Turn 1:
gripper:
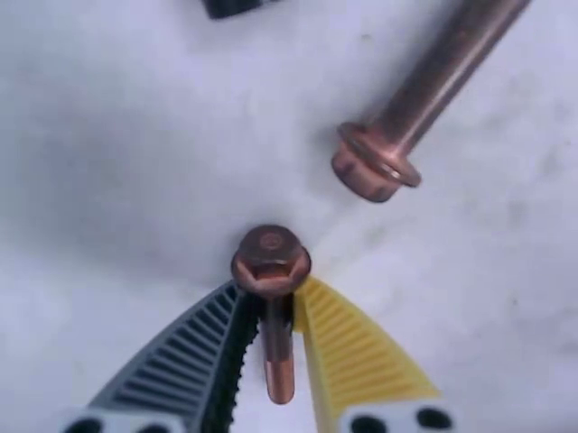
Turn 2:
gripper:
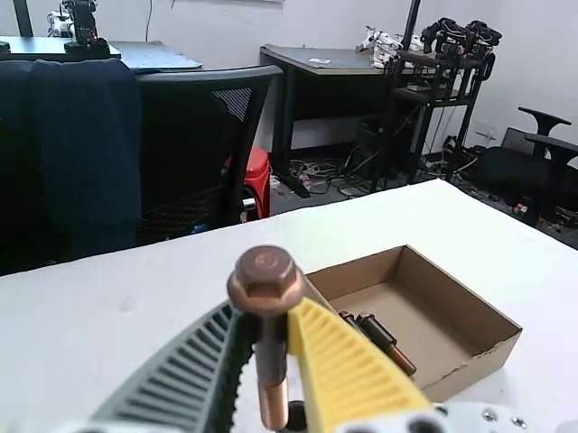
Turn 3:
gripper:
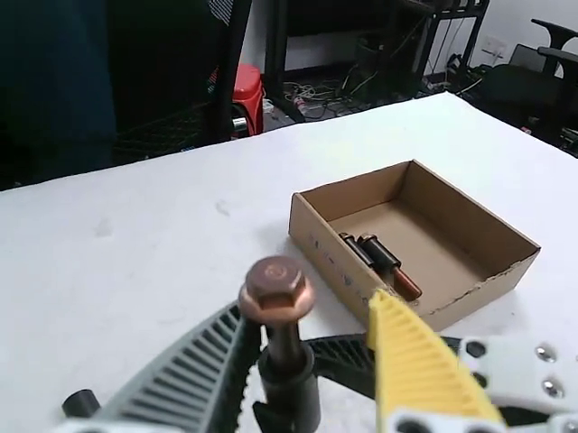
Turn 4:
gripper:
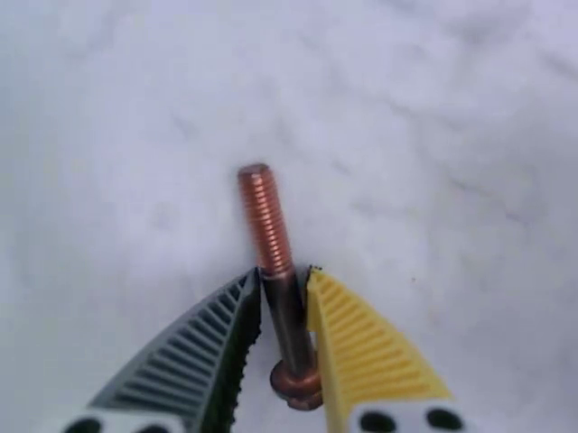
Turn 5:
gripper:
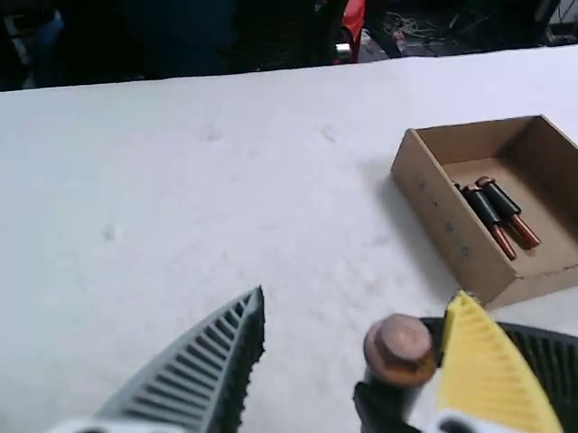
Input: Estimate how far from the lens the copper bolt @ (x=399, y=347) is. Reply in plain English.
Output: Approximately 11.4 cm.
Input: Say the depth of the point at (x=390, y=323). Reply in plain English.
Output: Around 12.1 cm.
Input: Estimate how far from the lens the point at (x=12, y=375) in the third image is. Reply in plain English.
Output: I'd estimate 27.3 cm.
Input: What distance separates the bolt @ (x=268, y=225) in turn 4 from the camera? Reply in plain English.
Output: Its depth is about 11.2 cm.
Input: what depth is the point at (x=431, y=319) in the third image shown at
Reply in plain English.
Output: That's 28.7 cm.
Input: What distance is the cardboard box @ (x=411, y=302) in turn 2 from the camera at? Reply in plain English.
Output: 46.3 cm from the camera.
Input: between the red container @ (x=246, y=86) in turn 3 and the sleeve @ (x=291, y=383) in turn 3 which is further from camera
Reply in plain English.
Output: The red container, it's more distant.
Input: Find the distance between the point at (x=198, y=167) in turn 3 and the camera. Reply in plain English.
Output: Roughly 48.2 cm.
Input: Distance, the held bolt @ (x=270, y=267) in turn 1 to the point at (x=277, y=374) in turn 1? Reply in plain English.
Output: Best guess: 4.6 cm.
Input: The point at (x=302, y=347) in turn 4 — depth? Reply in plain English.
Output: Depth: 12.1 cm.
